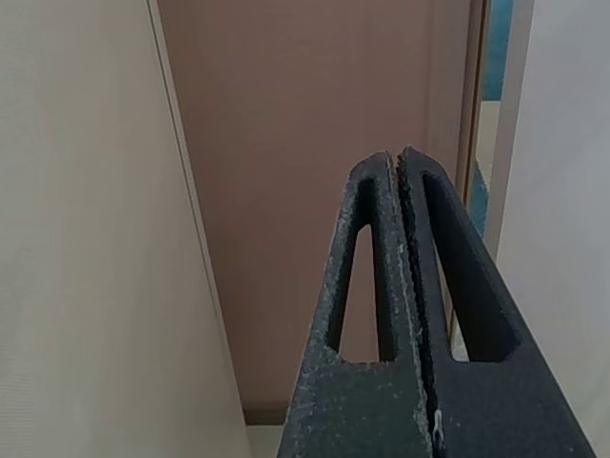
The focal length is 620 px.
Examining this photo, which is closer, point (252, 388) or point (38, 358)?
point (38, 358)

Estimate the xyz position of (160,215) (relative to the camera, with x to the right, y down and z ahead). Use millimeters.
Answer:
(-121, -12, 532)

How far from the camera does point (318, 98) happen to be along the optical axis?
68.0 centimetres

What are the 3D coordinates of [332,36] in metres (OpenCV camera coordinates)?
(0.030, -0.201, 0.634)

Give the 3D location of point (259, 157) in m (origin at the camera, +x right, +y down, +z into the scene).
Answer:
(-0.052, -0.085, 0.726)

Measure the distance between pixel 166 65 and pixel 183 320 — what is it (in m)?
0.237

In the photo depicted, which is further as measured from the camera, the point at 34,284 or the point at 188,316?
the point at 188,316

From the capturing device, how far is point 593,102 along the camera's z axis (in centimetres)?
50.6

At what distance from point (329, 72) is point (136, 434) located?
15.86 inches

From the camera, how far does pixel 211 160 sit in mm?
729

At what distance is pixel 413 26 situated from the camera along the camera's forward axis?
2.062 ft

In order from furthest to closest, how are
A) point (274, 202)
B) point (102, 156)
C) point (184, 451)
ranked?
1. point (274, 202)
2. point (184, 451)
3. point (102, 156)

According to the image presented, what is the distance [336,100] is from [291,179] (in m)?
0.117

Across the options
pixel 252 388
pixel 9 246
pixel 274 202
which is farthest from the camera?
pixel 252 388

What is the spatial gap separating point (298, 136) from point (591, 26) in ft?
1.117

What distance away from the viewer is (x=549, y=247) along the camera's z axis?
0.603m

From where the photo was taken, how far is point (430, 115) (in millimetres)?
688

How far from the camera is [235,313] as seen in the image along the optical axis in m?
0.886

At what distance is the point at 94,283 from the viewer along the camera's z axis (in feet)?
1.286

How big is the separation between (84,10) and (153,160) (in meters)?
0.156

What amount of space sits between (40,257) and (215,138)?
40.5 cm

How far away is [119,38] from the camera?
0.443 meters

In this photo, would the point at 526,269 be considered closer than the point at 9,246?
No
